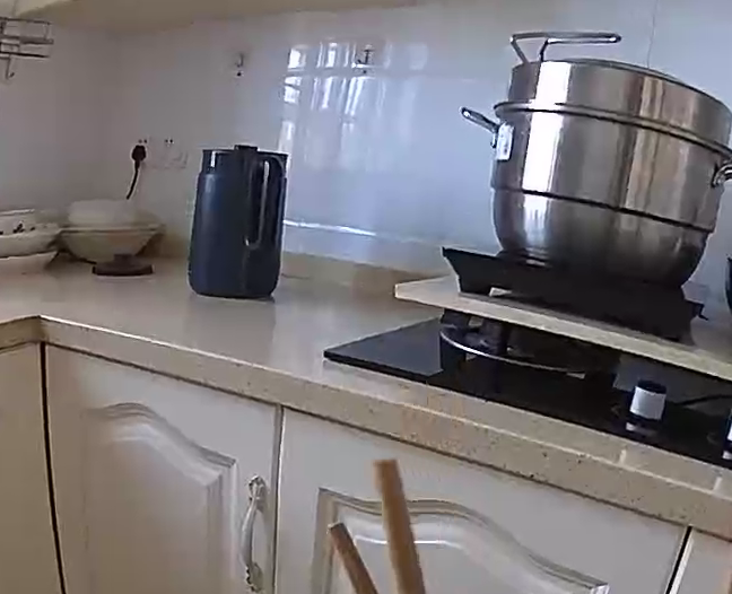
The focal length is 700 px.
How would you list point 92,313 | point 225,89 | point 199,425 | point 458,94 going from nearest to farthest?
point 199,425
point 92,313
point 458,94
point 225,89

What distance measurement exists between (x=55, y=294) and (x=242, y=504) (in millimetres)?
513

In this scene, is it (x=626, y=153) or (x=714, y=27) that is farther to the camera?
(x=714, y=27)

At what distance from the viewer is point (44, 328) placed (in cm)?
85.9

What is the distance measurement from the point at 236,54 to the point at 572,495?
1179 mm

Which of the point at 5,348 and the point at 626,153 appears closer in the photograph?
the point at 626,153

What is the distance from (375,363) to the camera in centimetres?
71.8

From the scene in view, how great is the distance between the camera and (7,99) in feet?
4.29

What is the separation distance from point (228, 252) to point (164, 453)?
1.152 ft

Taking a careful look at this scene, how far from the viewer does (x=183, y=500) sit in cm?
78.2

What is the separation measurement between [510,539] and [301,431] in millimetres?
232

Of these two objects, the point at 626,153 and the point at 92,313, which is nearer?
the point at 626,153

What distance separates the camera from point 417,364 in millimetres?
736

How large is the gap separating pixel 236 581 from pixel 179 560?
0.10 m

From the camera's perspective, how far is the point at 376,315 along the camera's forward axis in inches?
39.53

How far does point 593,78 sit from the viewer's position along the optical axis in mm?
712

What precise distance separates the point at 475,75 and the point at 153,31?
78.3 cm

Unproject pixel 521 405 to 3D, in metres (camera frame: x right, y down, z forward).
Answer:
(0.147, 0.101, 0.643)

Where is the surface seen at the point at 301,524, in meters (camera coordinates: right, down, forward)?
(-0.070, 0.235, 0.697)

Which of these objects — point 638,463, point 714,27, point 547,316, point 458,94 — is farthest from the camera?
point 458,94

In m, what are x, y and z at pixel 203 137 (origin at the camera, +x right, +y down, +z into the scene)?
(-0.348, -0.360, 1.464)

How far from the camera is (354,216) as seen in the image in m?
1.31

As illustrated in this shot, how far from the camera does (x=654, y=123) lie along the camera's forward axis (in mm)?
689
